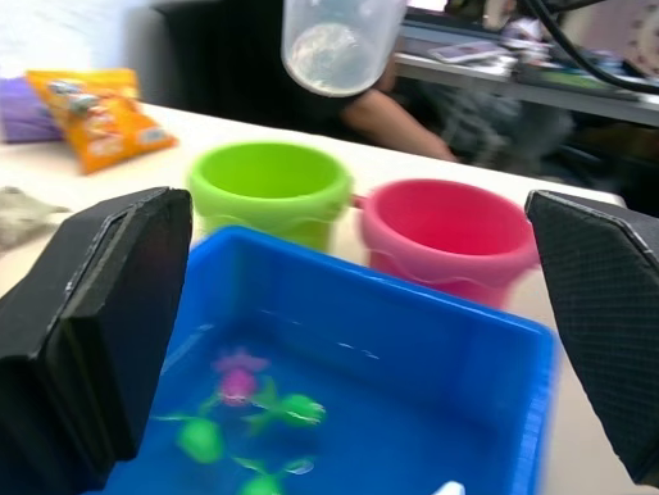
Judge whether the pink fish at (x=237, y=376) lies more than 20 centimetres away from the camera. yes
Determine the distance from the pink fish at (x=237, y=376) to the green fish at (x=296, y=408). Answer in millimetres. About 45 millimetres apart.
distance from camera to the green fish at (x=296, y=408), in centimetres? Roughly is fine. About 27 centimetres.
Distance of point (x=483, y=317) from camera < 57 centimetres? yes
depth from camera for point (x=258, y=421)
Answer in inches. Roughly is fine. That's 11 inches.
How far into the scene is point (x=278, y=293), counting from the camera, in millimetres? 306 millimetres or so.
